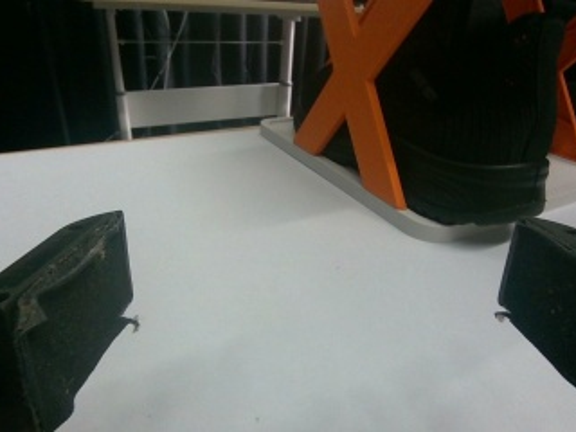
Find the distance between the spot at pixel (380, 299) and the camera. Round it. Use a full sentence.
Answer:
The spot at pixel (380, 299) is at a depth of 8 inches.
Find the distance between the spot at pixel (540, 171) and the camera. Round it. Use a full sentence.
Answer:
The spot at pixel (540, 171) is at a depth of 9 inches.
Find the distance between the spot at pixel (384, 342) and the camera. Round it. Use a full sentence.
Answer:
The spot at pixel (384, 342) is at a depth of 7 inches.
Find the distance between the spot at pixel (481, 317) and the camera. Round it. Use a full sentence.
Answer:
The spot at pixel (481, 317) is at a depth of 8 inches.
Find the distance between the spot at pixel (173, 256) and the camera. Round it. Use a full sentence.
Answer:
The spot at pixel (173, 256) is at a depth of 9 inches.
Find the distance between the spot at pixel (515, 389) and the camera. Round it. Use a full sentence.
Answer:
The spot at pixel (515, 389) is at a depth of 6 inches.
